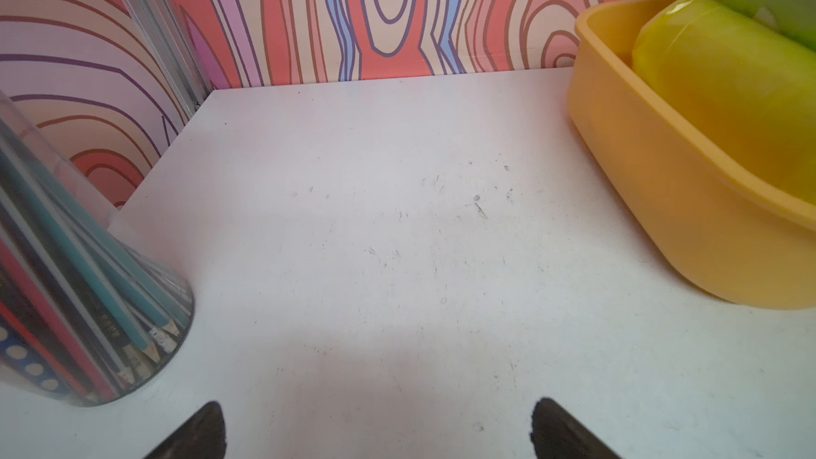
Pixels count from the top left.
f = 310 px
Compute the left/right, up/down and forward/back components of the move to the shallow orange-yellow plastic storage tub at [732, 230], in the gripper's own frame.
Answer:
right 163 mm; up 30 mm; forward 66 mm
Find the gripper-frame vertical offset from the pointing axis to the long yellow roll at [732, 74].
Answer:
up 89 mm
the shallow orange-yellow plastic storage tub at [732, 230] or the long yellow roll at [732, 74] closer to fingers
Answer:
shallow orange-yellow plastic storage tub
